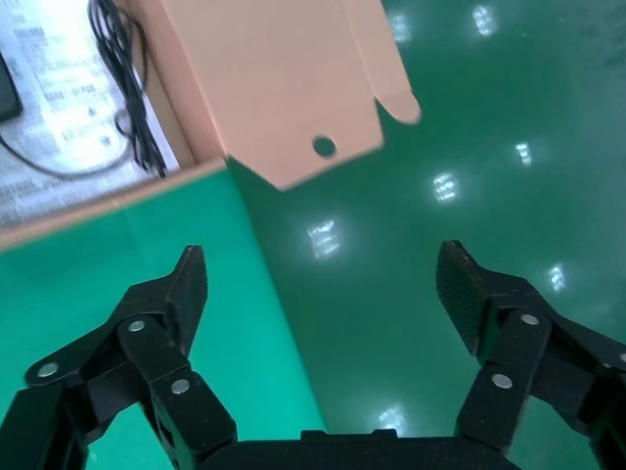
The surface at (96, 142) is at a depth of 32.4 cm.
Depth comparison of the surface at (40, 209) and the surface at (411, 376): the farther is the surface at (411, 376).
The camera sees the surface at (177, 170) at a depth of 35.3 cm.
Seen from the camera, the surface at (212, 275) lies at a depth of 38.8 cm.
